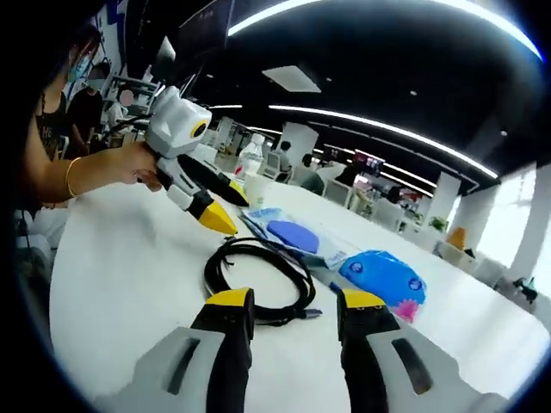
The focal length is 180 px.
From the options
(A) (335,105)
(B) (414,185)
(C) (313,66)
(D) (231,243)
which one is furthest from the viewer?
(B) (414,185)

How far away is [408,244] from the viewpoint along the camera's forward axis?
2.555 ft

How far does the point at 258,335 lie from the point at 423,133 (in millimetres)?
4779

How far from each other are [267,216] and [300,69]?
3.621 m

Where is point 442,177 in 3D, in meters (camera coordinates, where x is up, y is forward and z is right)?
(0.949, 4.058, 4.435)

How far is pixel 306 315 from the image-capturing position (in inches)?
6.64

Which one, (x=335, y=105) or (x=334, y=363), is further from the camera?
(x=335, y=105)

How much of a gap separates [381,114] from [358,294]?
4.574 metres

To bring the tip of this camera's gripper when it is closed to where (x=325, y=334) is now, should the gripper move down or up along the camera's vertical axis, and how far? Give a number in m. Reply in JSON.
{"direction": "down", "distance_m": 0.074}

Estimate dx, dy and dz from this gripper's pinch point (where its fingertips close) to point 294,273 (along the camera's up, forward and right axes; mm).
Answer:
(-31, 110, -10)

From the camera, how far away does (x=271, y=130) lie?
5.386m

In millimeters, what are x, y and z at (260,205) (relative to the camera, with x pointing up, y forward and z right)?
(10, 412, -74)

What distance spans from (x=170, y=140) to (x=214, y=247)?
0.155 metres

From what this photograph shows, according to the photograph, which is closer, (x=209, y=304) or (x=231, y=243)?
(x=209, y=304)

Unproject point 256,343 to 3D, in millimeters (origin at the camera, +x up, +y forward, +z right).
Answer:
(-114, 122, -31)

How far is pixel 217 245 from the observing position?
244mm

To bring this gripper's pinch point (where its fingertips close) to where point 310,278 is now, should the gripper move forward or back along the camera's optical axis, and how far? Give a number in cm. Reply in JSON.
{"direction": "forward", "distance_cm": 9.8}

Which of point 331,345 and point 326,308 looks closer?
point 331,345

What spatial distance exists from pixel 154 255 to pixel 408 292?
320 millimetres

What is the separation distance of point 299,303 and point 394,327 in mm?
132

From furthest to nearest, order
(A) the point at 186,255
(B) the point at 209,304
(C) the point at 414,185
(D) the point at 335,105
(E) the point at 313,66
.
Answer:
(C) the point at 414,185
(D) the point at 335,105
(E) the point at 313,66
(A) the point at 186,255
(B) the point at 209,304

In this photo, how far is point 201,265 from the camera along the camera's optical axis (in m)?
0.191

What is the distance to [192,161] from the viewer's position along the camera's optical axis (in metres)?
0.227

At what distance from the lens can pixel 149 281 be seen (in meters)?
0.127

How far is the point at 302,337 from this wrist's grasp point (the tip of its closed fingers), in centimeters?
7.1

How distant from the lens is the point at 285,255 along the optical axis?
284 mm

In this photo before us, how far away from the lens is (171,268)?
161mm
